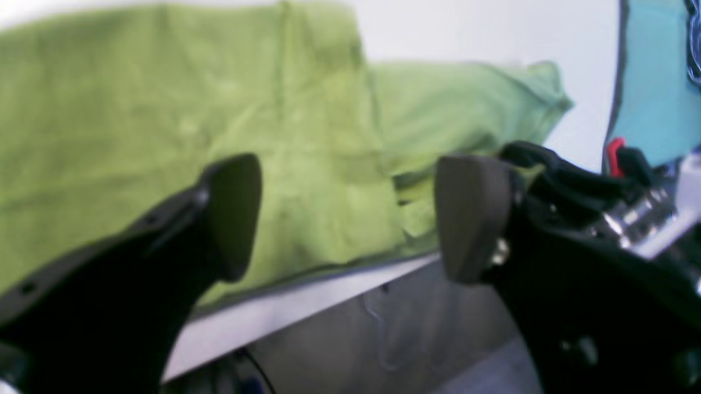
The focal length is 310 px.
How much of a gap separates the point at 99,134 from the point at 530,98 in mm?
292

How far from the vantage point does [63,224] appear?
0.147 meters

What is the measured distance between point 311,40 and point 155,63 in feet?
0.265

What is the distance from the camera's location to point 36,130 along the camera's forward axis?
0.136m

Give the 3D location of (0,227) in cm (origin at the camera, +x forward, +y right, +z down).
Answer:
(13.8, -16.1, 1.4)

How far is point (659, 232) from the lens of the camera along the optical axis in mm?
202

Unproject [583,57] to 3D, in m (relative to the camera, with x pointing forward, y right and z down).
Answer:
(0.280, 0.217, -0.130)

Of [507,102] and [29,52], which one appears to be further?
[507,102]

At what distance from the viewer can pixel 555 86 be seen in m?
0.261

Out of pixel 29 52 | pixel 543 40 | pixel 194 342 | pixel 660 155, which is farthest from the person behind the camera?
pixel 660 155

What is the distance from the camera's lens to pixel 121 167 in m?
0.151

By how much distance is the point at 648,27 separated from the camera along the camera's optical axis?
314 mm

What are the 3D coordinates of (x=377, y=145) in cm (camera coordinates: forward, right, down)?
(18.9, 1.7, -3.2)

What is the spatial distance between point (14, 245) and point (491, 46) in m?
0.312

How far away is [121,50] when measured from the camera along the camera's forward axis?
143 millimetres

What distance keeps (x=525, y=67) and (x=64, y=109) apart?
0.305 meters

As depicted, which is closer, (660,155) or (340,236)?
(340,236)

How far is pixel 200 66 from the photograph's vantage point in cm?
15.7

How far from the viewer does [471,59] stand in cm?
22.7

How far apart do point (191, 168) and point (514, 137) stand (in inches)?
9.36

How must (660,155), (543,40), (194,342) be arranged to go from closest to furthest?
(194,342)
(543,40)
(660,155)

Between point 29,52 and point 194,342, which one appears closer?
point 29,52

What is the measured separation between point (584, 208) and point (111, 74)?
0.283 m
